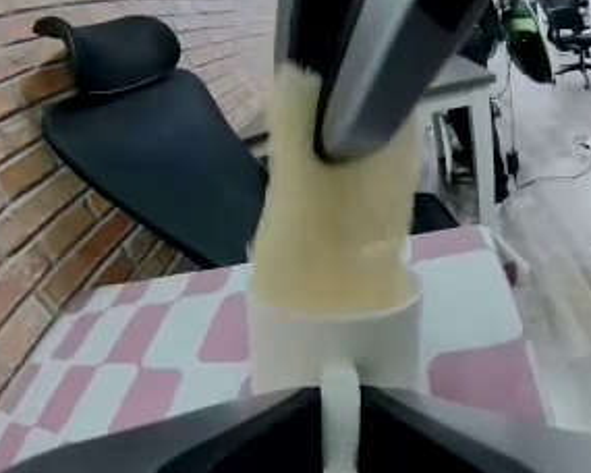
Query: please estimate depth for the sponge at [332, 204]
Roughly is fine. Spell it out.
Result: eleven centimetres
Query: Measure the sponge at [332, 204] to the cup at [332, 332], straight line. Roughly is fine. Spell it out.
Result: five centimetres
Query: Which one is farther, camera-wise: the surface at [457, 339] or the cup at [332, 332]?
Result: the surface at [457, 339]
